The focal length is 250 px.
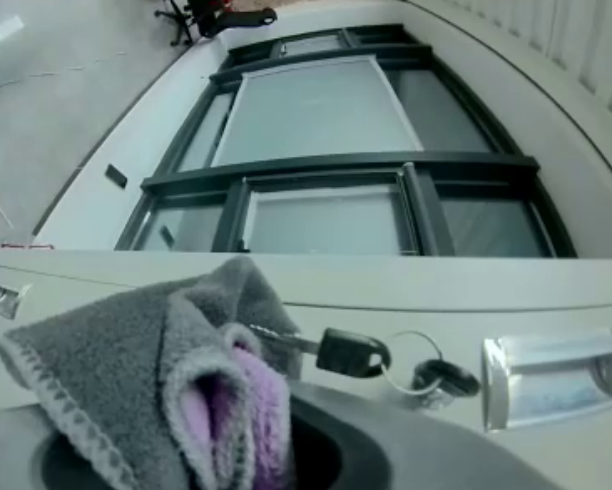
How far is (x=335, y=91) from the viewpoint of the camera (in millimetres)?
1883

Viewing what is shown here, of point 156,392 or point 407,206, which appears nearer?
point 156,392

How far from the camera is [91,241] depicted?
0.952 metres

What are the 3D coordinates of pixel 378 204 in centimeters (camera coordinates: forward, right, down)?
(122.7, 34.5, -18.6)

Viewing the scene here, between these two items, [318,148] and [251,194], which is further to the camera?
[318,148]

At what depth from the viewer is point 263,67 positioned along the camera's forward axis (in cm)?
226.3

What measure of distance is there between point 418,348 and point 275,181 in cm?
124.0

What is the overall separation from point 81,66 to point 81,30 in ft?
1.064

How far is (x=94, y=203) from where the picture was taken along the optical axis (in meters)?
0.982

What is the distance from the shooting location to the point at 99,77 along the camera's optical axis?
1.231 meters

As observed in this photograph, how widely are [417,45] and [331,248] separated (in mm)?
2371

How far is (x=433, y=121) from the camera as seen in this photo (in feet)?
5.565

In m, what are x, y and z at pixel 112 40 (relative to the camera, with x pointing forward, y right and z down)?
(1.303, -1.415, -1.722)

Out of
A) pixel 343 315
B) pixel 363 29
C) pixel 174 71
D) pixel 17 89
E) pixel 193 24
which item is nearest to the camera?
pixel 343 315

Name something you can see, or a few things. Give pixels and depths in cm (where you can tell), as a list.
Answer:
- handle (547, 378)
- cloth (146, 388): 5.2 cm
- key (355, 357): 9.9 cm

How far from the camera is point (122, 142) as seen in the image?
1.178m

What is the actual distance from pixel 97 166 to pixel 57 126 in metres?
0.461

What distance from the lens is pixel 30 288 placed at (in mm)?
148
